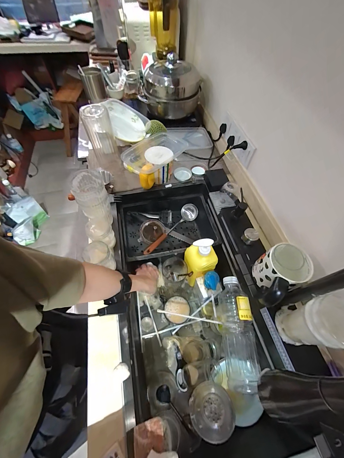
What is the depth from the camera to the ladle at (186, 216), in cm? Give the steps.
Edge pixels: (192, 204), (148, 254)
Physical size across the line of sight: about 26.4 cm
Size in pixels = sqrt((192 - 148)^2 + (254 - 204)^2) = 67 px
Focal length: about 190 px
Distance = focal length * physical size / size in pixels = 190 * 26.4 / 67 = 74.9 cm
